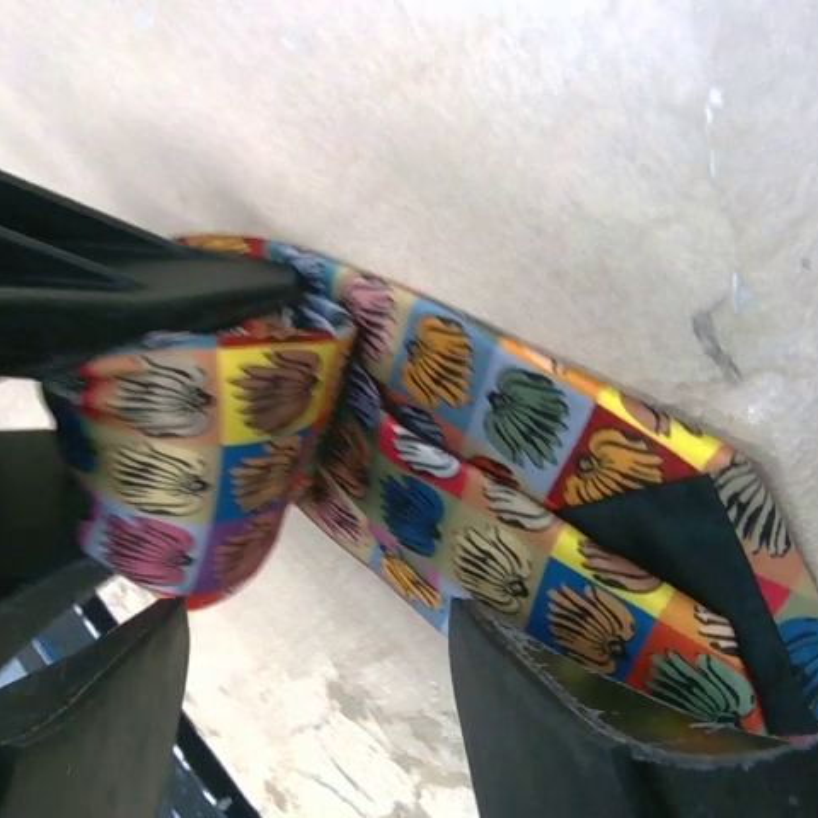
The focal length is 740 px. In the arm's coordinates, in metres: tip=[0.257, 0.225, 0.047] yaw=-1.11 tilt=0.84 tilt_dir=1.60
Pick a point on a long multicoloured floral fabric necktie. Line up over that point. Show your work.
Long multicoloured floral fabric necktie: at (510, 484)
Where the gripper would land: (402, 544)
Offset right in the picture: about 0.023 m
Offset up in the picture: about 0.021 m
Picture right, in the arm's axes = (cos(yaw), sin(yaw)) = (cos(-1.11), sin(-1.11)) = (0.445, -0.896)
Picture up, in the arm's axes = (-sin(yaw), cos(yaw)) = (0.896, 0.445)
Move = offset right * picture right + offset up * picture up = 0.023 * (0.445, -0.896) + 0.021 * (0.896, 0.445) = (0.029, -0.011) m
New position = tip + move = (0.257, 0.225) + (0.029, -0.011) = (0.286, 0.214) m
Length of the move = sqrt(0.029^2 + (-0.011)^2) = 0.031 m
Lined up to begin with (within 0.02 m)? 0.031 >= 0.02, so no
